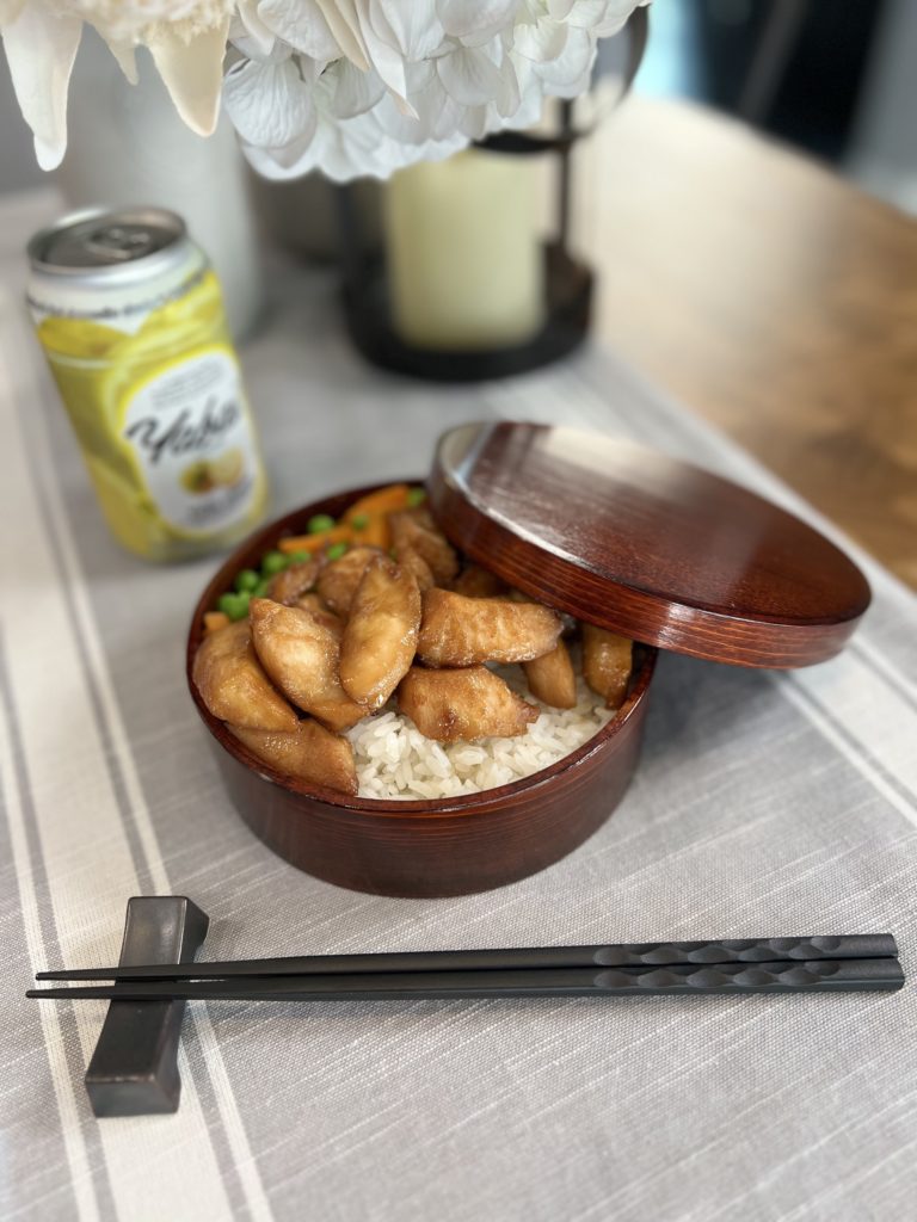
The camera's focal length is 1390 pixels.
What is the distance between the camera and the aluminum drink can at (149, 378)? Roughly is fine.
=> around 45 cm
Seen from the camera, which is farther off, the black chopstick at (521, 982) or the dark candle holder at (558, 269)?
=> the dark candle holder
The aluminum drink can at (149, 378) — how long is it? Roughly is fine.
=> around 12 cm
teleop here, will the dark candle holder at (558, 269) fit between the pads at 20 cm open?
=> yes
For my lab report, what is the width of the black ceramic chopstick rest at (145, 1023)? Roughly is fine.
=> around 2 cm
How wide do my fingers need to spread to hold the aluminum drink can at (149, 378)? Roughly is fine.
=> around 6 cm
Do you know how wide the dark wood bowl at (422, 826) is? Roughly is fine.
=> around 11 cm
